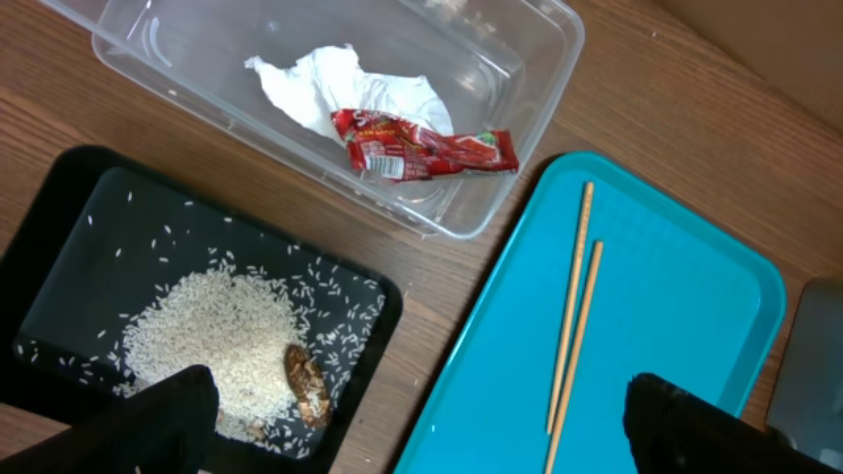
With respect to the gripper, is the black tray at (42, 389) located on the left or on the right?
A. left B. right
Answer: A
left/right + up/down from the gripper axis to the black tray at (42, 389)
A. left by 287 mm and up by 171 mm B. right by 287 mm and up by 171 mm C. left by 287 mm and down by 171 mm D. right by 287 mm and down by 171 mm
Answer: C
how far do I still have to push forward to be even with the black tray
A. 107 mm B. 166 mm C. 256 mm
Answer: B
